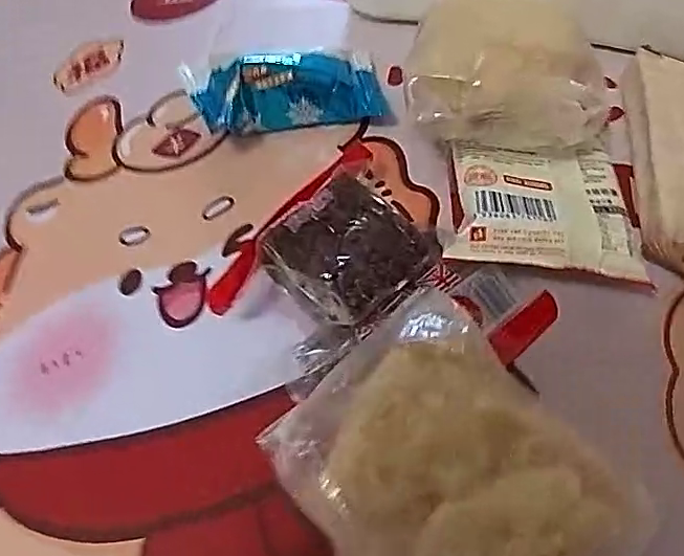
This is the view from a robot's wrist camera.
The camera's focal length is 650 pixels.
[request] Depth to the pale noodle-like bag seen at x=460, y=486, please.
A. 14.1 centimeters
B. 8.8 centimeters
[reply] A
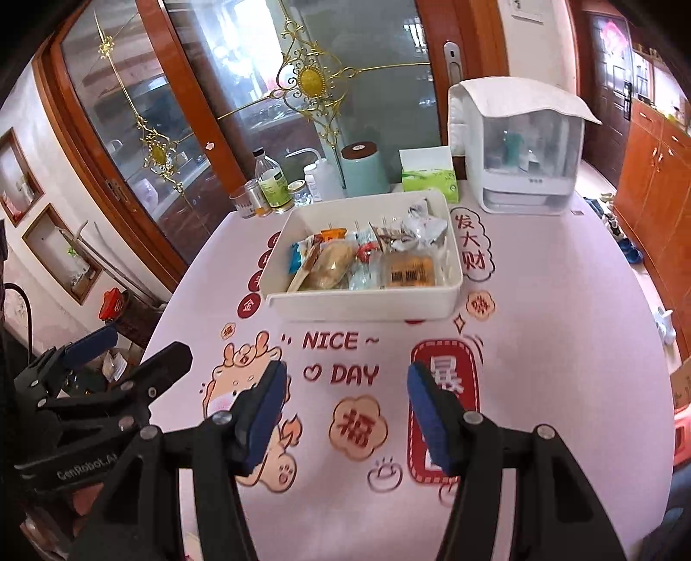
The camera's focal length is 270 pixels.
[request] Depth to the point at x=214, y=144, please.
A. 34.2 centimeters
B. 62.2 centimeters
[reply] B
